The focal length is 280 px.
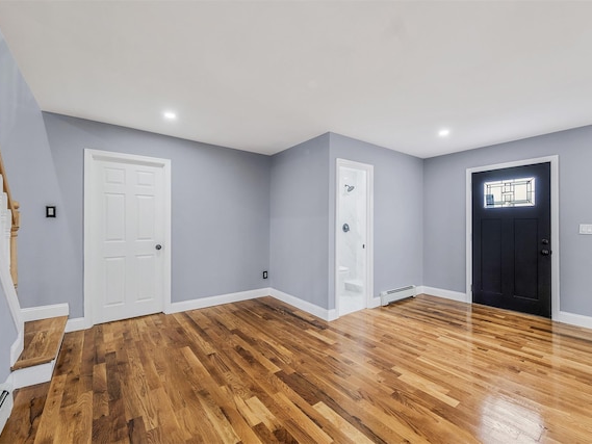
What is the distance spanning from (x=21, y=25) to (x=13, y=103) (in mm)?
1576

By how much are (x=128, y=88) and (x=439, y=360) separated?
12.5ft

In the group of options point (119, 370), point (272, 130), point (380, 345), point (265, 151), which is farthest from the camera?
point (265, 151)

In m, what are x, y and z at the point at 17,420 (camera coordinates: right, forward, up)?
(-1.79, 1.81, -1.28)

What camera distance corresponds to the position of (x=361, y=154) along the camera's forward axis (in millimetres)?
4058

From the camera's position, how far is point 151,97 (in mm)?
2727

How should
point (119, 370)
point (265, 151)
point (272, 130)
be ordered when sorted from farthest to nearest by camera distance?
point (265, 151) > point (272, 130) > point (119, 370)

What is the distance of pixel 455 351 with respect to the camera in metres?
2.71

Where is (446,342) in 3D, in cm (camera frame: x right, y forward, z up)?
(161, 292, -129)

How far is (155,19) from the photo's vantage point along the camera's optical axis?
67.0 inches

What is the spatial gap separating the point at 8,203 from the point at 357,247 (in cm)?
467

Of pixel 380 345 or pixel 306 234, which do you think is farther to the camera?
pixel 306 234

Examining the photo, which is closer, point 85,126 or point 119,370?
point 119,370

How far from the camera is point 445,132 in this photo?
3.63m

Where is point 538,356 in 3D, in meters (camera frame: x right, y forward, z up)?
(2.33, 2.61, -1.29)

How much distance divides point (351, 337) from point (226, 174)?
2.99 metres

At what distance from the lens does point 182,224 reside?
4.01 metres

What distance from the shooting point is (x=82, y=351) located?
2751 millimetres

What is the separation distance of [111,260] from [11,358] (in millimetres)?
1517

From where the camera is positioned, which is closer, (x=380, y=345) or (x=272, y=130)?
(x=380, y=345)

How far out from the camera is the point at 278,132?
371 cm

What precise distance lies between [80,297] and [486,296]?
5.50 metres

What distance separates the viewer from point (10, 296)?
7.13ft
